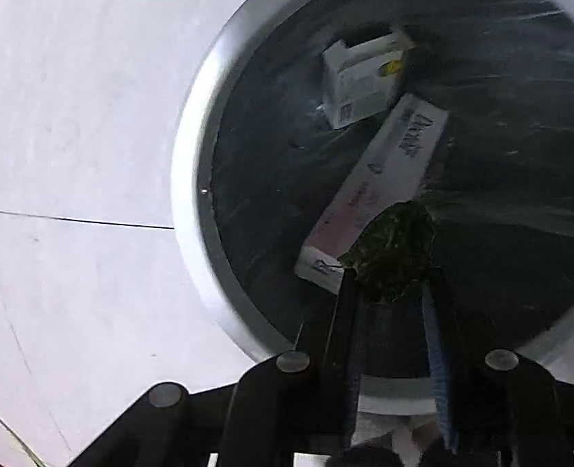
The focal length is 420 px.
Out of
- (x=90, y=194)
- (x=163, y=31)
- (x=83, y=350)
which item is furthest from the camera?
(x=83, y=350)

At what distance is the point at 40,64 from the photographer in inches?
18.54

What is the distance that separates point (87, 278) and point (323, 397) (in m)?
0.600

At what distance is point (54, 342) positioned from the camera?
650 mm

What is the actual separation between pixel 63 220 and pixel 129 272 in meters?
0.126

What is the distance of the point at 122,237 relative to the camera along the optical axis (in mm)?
552

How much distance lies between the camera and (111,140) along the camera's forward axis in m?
0.500

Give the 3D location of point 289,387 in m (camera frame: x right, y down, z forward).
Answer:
(-0.001, 0.029, 0.075)

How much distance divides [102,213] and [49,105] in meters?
0.166

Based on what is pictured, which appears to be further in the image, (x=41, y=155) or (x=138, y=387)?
(x=138, y=387)

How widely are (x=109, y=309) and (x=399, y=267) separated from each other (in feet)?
1.917

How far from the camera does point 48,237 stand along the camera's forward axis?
57.0cm

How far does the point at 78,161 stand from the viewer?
0.518 metres

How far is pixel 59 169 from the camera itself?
526 millimetres

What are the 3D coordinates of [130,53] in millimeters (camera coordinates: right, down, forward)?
(-202, -205, 454)

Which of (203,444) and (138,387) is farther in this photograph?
(138,387)

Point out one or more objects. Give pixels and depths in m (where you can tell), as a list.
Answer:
- dark green crumpled wad (390, 248): 0.120 m
- long pink-and-white box (380, 179)
- round white-rimmed trash bin (196, 145)
- small white carton (363, 80)

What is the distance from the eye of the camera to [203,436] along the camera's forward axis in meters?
0.074
